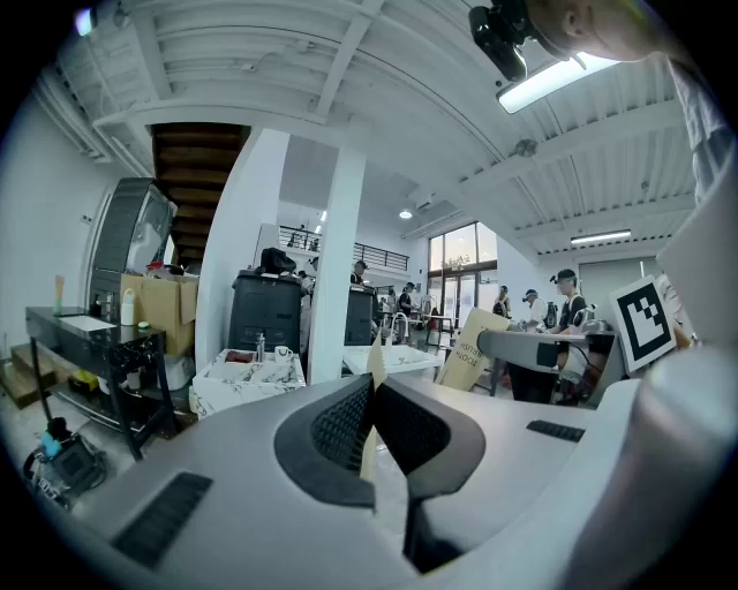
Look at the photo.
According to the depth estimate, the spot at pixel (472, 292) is 597 cm from the camera.
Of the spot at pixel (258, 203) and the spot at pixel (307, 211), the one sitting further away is the spot at pixel (307, 211).
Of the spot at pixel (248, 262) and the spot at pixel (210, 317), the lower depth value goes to the spot at pixel (210, 317).
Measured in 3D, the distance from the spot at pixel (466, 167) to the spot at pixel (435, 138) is 60 cm.
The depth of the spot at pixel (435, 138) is 143 cm.
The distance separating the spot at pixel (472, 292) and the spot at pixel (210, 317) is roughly 703 cm.
